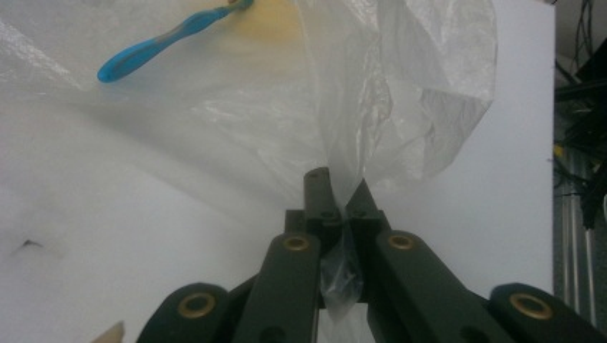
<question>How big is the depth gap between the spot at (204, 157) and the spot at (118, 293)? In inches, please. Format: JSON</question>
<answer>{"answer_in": 1.8}</answer>
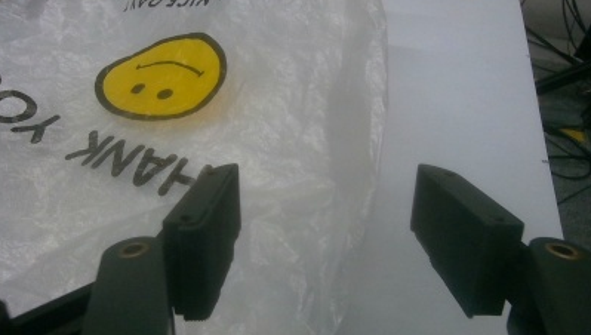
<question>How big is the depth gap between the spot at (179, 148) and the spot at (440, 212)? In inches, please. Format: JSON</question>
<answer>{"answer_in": 5.2}</answer>
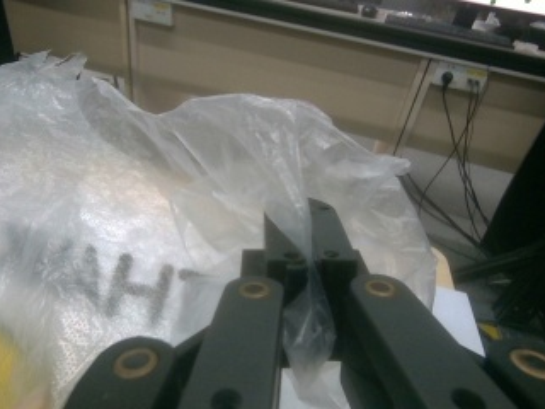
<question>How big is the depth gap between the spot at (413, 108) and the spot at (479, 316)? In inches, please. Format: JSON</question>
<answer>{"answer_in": 7.8}</answer>
